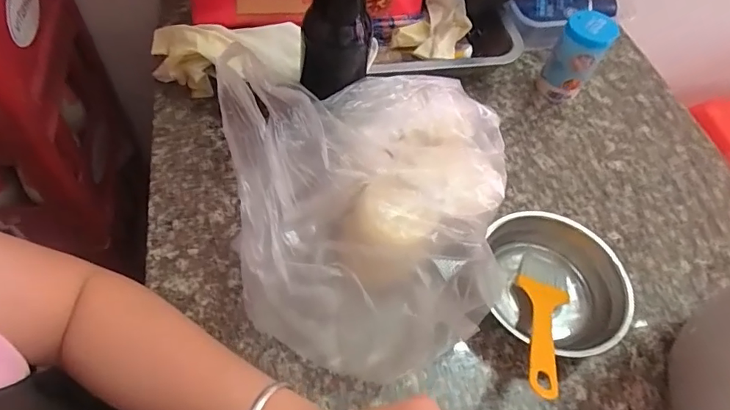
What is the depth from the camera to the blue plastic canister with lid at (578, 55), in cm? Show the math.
Opposite edges: (604, 14), (546, 96)
Real span parallel to the image plane ≈ 11.0 cm
Span in pixels = √((604 - 546)² + (96 - 14)²) = 100 px
Focal length ≈ 480 px
Depth = focal length · real span / span in pixels = 480 · 11.0 / 100 = 52.8 cm
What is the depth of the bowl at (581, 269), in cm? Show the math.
Opposite edges: (491, 310), (634, 310)
Real span parallel to the image plane ≈ 12.0 cm
Span in pixels = 634 - 491 = 143 px
Depth = focal length · real span / span in pixels = 480 · 12.0 / 143 = 40.3 cm
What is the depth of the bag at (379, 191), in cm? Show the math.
Opposite edges: (364, 78), (364, 380)
Real span parallel to the image plane ≈ 25.4 cm
Span in pixels = 380 - 78 = 302 px
Depth = focal length · real span / span in pixels = 480 · 25.4 / 302 = 40.4 cm
